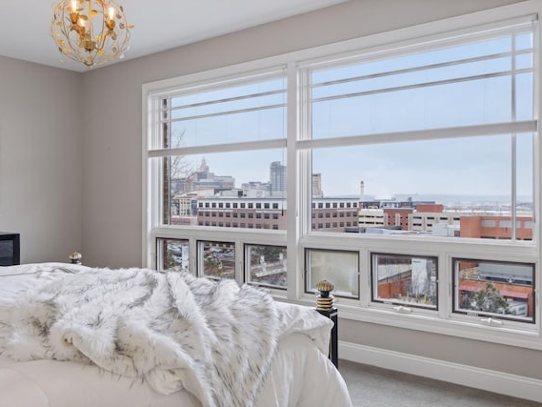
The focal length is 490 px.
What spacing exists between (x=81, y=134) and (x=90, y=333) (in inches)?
177

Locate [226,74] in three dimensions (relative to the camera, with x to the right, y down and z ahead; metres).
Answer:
(-0.39, -1.12, 4.25)

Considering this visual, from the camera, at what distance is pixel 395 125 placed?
11.3ft

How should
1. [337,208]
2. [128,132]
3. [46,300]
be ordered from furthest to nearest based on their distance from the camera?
[128,132]
[337,208]
[46,300]

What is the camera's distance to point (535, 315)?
116 inches

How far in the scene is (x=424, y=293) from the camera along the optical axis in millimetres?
3354

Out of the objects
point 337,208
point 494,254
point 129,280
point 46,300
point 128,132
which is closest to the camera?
point 46,300

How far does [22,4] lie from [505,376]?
165 inches

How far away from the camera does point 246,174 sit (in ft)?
14.0

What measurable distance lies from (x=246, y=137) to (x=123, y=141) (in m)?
1.60

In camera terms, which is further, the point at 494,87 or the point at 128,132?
the point at 128,132

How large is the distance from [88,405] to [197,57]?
3.66m

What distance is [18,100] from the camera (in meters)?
5.01

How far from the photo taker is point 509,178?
9.98 ft

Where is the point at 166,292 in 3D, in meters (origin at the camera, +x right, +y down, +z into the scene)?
(-0.43, 0.37, 2.02)

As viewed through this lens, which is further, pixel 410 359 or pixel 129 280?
pixel 410 359

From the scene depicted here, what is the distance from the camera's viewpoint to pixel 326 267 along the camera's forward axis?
378cm

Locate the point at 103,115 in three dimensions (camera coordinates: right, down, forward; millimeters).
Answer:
(-1829, -956, 5321)

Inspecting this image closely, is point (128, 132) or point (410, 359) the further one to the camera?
point (128, 132)

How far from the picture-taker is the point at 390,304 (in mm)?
3497

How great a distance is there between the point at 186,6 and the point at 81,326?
286 centimetres

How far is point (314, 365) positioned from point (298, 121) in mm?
2286

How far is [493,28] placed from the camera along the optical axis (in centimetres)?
304
